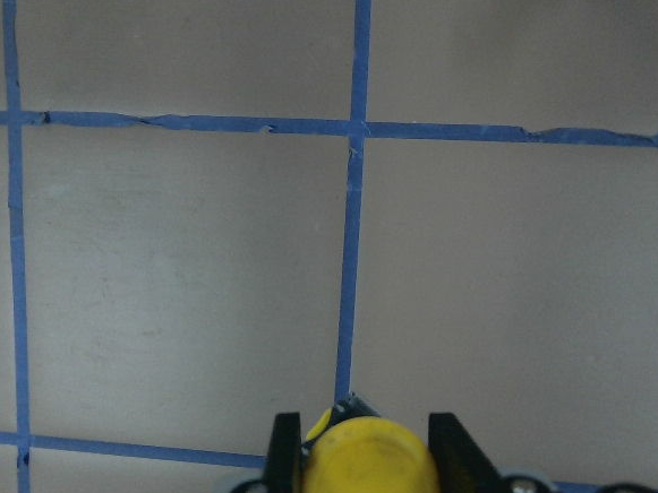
The distance between the camera and the surface at (94, 401) comes out to 390 millimeters.
From where the picture was taken, the surface at (549, 171) is about 339 millimeters away.
The surface at (266, 379) lies at a distance from the surface at (430, 109) of about 217 millimeters.
The camera sees the surface at (195, 55) at a depth of 351 millimeters.
Looking through the camera, the surface at (122, 379) is about 386 millimeters away.
